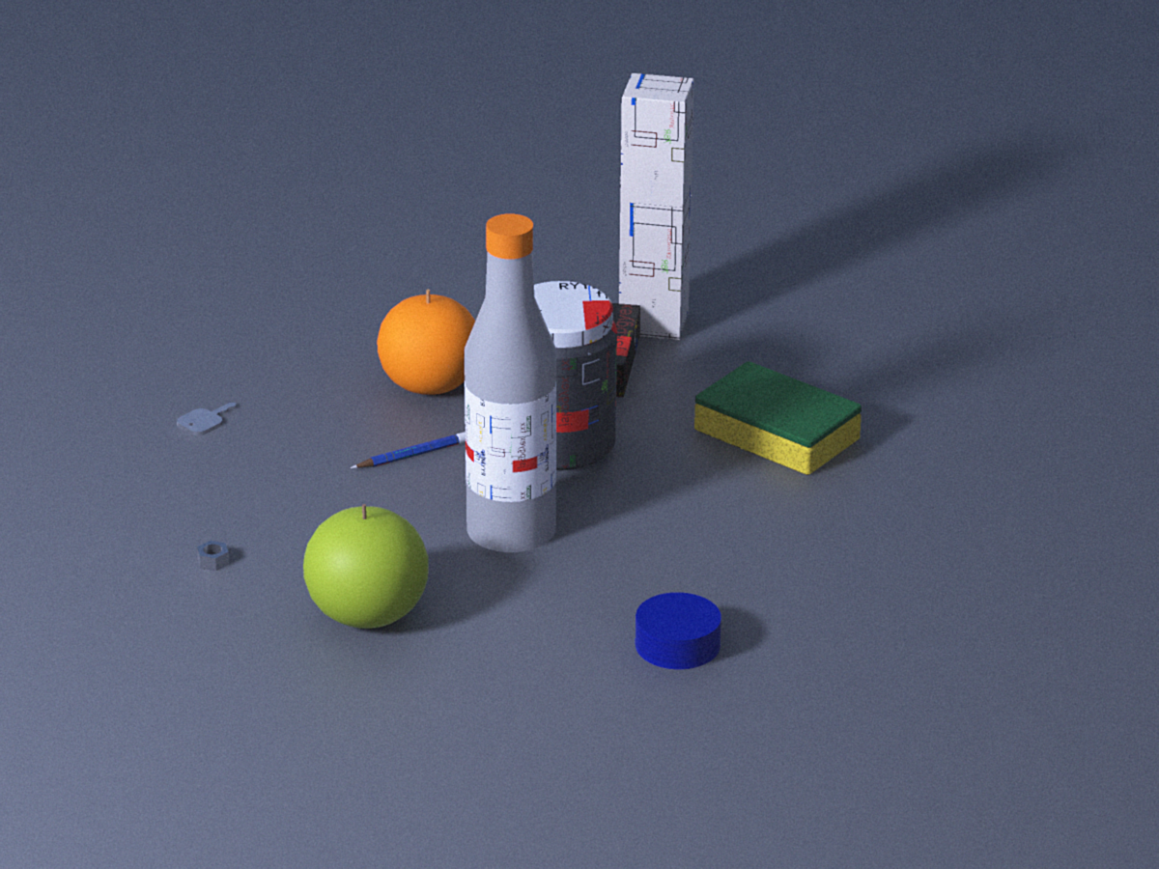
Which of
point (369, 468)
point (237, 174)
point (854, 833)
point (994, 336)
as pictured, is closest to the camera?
point (854, 833)

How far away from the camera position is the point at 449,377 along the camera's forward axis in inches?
97.75

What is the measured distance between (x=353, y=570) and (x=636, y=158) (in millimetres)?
449

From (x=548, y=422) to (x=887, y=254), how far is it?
1.612ft

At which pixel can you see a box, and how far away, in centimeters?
[656,201], 252.5 centimeters

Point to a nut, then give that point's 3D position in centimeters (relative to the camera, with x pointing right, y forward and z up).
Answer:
(212,555), at (-24.2, 231.3, -8.0)

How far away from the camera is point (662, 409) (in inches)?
98.29

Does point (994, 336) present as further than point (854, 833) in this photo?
Yes

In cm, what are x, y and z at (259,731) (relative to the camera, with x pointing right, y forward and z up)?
(-19.8, 216.4, -18.3)

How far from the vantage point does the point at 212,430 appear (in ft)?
8.099

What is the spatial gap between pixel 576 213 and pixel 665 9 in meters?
0.395

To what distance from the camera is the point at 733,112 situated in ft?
9.539

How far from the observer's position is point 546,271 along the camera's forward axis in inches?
105.14

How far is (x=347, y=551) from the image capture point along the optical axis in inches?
87.31

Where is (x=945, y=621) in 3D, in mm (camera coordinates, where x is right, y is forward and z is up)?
(237, 2271, -121)

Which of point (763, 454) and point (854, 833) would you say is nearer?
point (854, 833)

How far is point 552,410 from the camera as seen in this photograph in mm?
2302

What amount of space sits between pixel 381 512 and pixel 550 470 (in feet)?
0.440

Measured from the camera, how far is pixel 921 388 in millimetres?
2524
